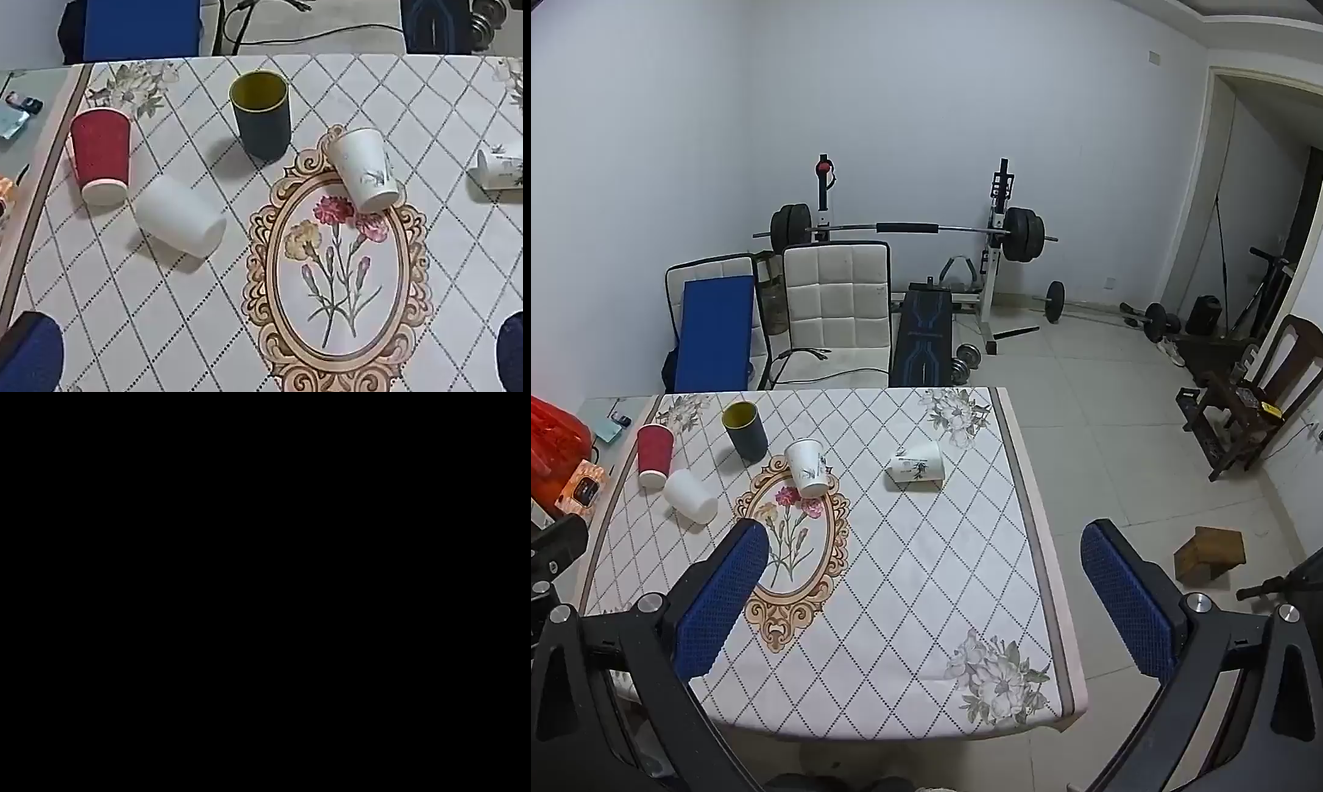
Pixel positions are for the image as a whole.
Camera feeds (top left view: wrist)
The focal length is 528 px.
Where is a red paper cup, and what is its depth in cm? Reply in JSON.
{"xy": [102, 155], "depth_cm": 68.2}
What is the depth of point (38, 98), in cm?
86.5
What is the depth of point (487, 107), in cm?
75.0
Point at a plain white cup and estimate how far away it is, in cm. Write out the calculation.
Position in the image: (180, 216)
Opposite edges: (137, 193), (221, 240)
Size in pixels = sqrt((221 - 137)**2 + (240 - 193)**2) = 96 px
Actual size ~ 11.8 cm
Depth = focal length * actual size / size in pixels = 528 * 11.8 / 96 = 64.9 cm
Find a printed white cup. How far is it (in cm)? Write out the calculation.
Position in the image: (365, 168)
Opposite edges: (348, 131), (378, 213)
Size in pixels = sqrt((378 - 348)**2 + (213 - 131)**2) = 87 px
Actual size ~ 10.9 cm
Depth = focal length * actual size / size in pixels = 528 * 10.9 / 87 = 66.2 cm
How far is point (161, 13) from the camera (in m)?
1.273
